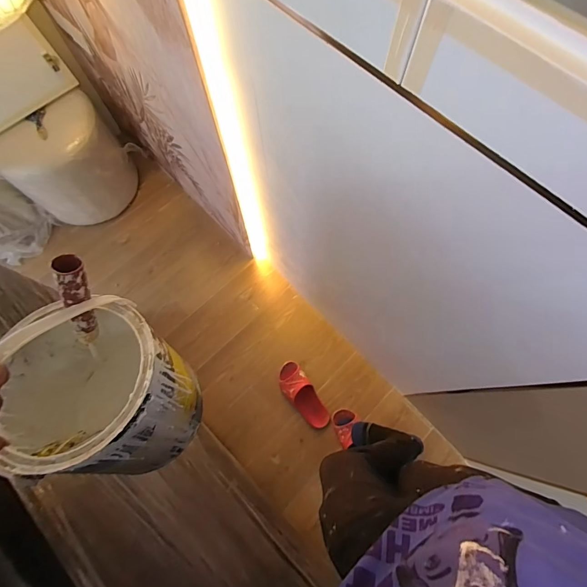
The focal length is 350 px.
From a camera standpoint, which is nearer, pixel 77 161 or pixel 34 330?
pixel 34 330

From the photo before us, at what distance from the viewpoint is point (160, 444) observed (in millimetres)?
422

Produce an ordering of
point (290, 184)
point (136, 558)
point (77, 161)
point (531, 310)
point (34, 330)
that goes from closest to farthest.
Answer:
1. point (34, 330)
2. point (136, 558)
3. point (531, 310)
4. point (290, 184)
5. point (77, 161)

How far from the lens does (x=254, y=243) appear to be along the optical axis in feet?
4.850

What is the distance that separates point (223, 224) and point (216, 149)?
586 mm

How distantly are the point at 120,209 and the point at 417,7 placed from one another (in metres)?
1.740

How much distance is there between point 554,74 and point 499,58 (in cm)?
4.6

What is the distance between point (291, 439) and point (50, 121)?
1.528 m

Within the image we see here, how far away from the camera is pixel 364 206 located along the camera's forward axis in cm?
74.0

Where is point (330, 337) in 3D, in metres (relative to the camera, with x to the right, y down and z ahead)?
(0.163, 0.181, 1.534)

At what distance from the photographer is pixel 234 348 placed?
4.882 feet

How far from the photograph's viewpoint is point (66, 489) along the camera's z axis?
0.491 m

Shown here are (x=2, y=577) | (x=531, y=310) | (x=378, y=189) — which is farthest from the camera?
(x=378, y=189)

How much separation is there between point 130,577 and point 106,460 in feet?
0.717

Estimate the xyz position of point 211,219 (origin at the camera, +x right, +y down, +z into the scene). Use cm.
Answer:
(-38.6, -35.8, 165.1)

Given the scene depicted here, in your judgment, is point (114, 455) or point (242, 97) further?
point (242, 97)

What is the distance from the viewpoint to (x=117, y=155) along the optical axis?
1.514 metres

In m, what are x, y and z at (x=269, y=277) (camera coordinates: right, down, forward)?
(-0.108, -0.084, 1.653)

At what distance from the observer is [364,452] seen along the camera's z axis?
3.129 feet

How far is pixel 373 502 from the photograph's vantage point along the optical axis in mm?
716

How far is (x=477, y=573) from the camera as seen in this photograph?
0.252 m

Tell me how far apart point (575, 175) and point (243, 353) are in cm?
123.6

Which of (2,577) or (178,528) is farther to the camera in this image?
(178,528)
